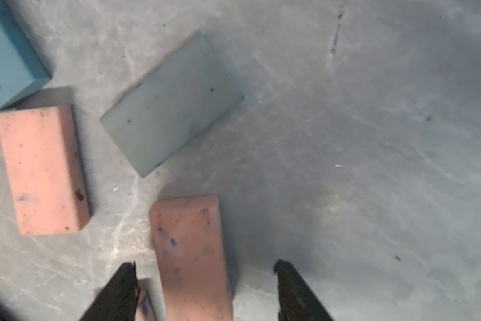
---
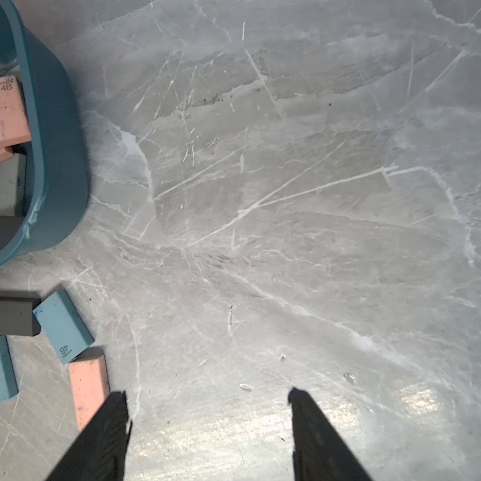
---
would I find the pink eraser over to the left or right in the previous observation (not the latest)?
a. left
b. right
a
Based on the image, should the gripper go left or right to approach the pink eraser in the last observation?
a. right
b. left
b
